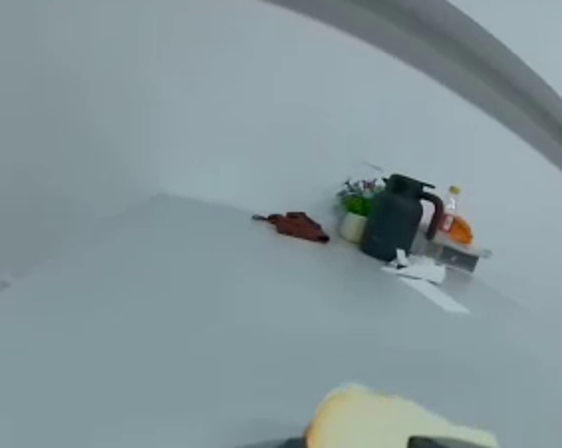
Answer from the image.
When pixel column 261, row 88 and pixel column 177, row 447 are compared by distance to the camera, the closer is pixel column 177, row 447.
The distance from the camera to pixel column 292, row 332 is 12.7 inches.
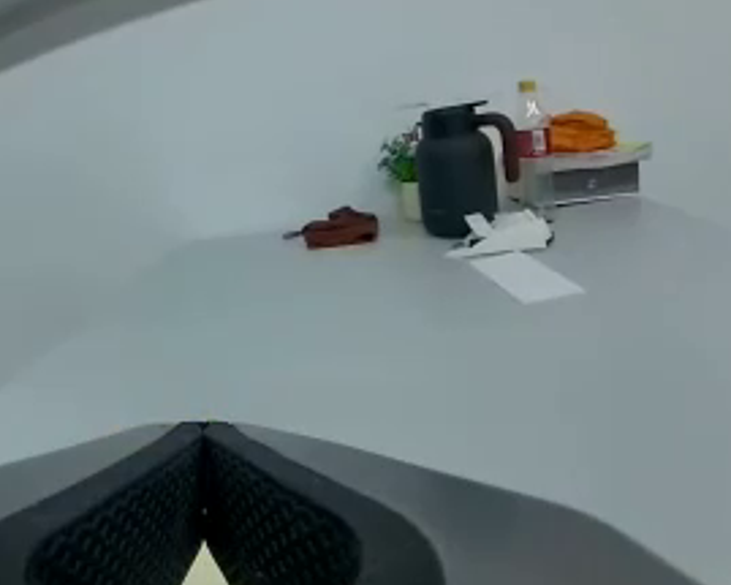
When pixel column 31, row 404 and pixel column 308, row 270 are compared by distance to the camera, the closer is pixel column 31, row 404.
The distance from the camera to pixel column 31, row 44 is 25.1 inches.
